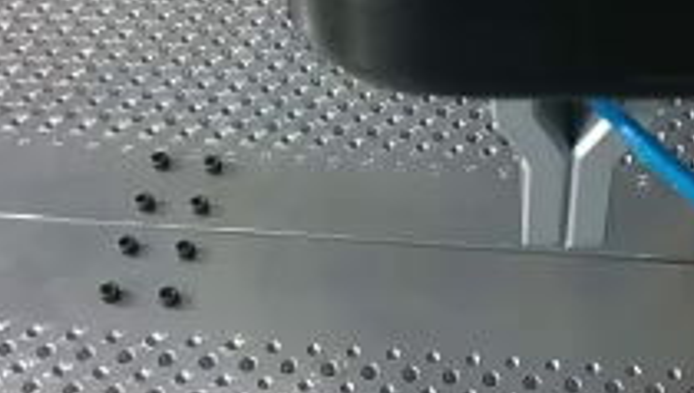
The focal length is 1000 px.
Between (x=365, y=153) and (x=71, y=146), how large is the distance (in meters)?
0.170

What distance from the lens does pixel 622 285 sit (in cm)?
51.5

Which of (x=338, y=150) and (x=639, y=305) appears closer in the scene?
(x=639, y=305)

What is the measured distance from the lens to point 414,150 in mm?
589

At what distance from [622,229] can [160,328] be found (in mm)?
249

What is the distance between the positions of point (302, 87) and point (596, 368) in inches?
10.13

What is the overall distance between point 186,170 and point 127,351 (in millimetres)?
118

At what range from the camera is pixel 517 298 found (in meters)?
0.516

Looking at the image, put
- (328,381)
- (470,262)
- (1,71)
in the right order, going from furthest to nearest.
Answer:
(1,71)
(470,262)
(328,381)

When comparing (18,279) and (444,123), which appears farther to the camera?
(444,123)

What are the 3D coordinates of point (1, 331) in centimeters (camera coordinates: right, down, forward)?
(-17.0, 6.7, 53.4)

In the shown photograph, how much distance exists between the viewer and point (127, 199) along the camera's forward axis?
1.910 feet

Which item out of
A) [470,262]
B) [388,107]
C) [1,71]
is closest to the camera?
[470,262]

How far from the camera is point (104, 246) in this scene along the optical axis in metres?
0.563

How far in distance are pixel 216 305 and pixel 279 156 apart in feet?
0.339

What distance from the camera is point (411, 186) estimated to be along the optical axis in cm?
57.1

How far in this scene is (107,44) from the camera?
2.187 ft

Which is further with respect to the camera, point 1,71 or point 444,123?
point 1,71

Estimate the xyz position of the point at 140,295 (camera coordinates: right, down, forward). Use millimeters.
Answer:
(-105, 51, 541)

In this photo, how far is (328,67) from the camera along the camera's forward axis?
0.639 meters

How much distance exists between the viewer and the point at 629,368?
1.590ft

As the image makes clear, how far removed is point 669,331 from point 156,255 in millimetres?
272

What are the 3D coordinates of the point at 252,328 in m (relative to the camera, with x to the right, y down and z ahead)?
(-0.047, 0.067, 0.520)
